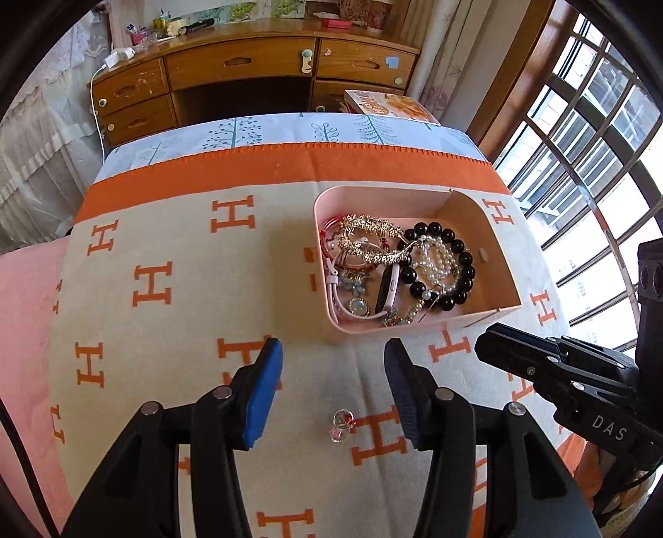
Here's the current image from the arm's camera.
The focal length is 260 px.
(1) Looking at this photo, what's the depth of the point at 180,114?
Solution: 67.2cm
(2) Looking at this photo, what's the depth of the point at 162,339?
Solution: 18.1cm
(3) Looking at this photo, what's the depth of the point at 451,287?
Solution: 22.3cm
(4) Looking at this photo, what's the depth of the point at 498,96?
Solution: 48.0cm
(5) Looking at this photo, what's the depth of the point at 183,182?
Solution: 25.2cm
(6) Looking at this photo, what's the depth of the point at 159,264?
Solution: 20.8cm
